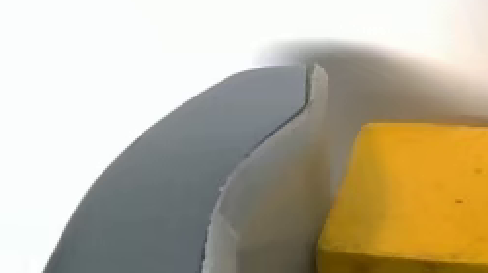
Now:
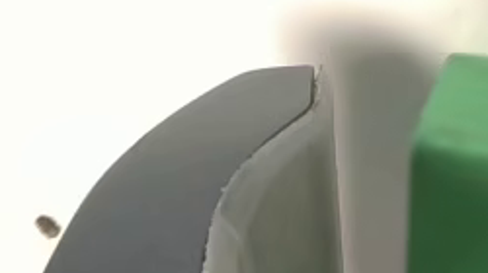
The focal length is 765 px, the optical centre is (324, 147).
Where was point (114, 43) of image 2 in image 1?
out of view
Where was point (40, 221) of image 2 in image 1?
out of view
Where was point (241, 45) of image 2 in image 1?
out of view
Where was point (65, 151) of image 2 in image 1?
out of view
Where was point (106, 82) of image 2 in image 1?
out of view
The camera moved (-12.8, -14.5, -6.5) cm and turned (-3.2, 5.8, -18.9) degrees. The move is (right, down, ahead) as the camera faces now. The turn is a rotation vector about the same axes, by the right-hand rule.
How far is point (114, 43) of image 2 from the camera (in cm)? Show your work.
In image 1: out of view, so can't triangulate
Estimated depth ≈ 19.7 cm
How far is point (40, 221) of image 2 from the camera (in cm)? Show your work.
In image 1: out of view, so can't triangulate
Estimated depth ≈ 24.0 cm
